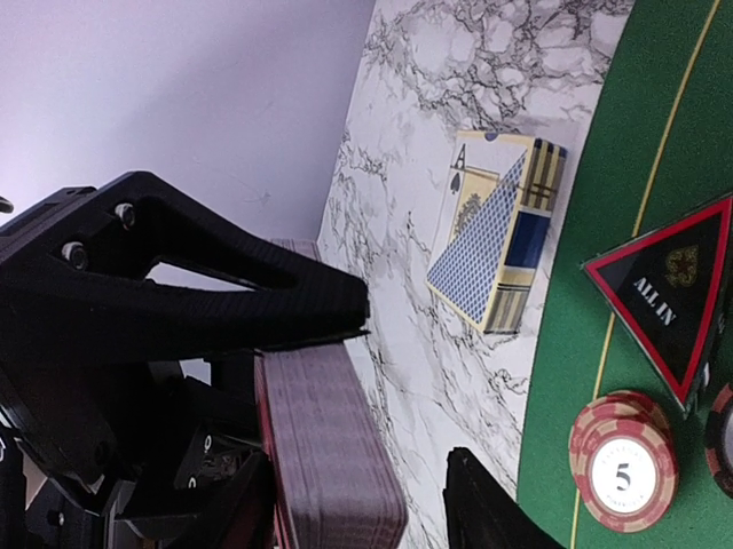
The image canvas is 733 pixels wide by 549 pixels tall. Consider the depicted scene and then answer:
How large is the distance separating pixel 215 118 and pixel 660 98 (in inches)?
19.91

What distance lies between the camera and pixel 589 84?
0.447 feet

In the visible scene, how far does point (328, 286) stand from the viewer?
0.083m

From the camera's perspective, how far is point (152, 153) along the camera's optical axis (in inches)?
19.29

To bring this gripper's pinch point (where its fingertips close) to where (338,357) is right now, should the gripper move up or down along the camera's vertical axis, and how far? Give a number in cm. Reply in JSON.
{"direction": "up", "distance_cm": 3.5}

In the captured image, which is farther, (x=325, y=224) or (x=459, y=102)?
(x=325, y=224)

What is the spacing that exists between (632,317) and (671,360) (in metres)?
0.021

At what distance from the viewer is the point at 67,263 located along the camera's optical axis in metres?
0.065

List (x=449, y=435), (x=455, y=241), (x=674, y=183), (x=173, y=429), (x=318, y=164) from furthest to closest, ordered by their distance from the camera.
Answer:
(x=318, y=164)
(x=449, y=435)
(x=455, y=241)
(x=173, y=429)
(x=674, y=183)

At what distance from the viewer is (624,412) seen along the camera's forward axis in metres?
0.103

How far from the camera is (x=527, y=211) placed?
155 mm

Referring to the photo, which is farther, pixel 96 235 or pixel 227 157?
pixel 227 157

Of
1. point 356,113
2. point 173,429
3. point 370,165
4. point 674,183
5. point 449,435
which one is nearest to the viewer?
point 674,183

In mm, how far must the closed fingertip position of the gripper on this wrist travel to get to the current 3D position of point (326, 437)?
45

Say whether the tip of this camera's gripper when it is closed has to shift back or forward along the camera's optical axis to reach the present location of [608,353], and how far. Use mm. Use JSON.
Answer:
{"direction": "forward", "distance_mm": 30}

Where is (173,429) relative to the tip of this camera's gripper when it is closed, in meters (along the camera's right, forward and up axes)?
(-0.069, 0.035, -0.007)

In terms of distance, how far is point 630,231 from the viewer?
0.388ft

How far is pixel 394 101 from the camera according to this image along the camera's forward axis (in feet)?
1.118

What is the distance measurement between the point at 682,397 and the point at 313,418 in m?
0.106

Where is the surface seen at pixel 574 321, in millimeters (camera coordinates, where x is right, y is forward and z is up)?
(88, 142, -20)

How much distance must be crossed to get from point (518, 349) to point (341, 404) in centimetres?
13.8

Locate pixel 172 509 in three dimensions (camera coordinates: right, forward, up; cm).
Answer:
(-5.8, 9.8, -7.4)

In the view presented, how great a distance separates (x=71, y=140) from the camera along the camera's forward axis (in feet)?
1.442

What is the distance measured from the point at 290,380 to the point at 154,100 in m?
0.522

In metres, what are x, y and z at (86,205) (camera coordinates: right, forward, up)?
(-0.065, 0.079, 0.016)

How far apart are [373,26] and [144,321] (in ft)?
1.508

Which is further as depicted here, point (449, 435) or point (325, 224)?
point (325, 224)
